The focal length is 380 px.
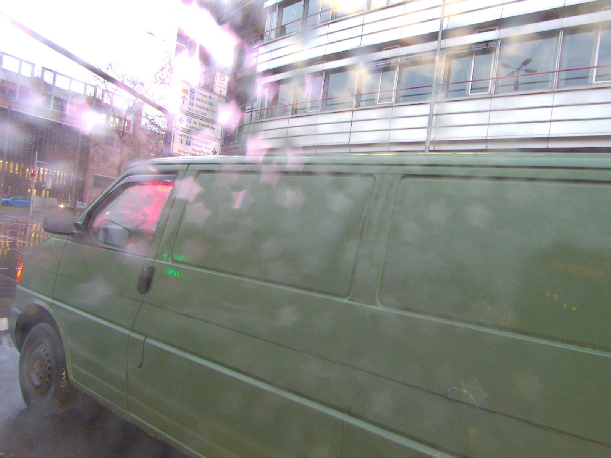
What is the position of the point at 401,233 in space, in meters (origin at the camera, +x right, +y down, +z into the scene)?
(0.35, 0.02, 1.35)

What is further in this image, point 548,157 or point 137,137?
point 137,137

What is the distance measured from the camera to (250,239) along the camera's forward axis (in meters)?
1.73

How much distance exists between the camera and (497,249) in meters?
1.16

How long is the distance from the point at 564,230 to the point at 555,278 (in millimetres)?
147

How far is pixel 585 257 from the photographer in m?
1.05

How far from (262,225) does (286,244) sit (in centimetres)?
18

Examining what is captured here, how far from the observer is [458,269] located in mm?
1338

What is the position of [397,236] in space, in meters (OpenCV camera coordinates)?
(0.33, 0.03, 1.34)

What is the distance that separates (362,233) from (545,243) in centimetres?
60

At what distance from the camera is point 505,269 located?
1.14 meters

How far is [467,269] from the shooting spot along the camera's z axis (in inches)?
50.8

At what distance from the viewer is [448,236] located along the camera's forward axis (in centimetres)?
124

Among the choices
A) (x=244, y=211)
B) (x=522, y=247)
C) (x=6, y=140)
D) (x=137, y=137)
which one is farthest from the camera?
(x=6, y=140)

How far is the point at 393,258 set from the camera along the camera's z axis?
1443mm

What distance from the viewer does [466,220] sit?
121 cm

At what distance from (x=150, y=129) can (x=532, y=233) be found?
16.4 metres

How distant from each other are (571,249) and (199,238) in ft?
5.45

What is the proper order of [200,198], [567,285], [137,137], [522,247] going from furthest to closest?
1. [137,137]
2. [200,198]
3. [522,247]
4. [567,285]

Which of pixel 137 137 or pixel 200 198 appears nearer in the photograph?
pixel 200 198

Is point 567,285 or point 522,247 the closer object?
point 567,285

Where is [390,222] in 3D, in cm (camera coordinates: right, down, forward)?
(32, -2, 138)

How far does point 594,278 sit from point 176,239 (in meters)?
1.91
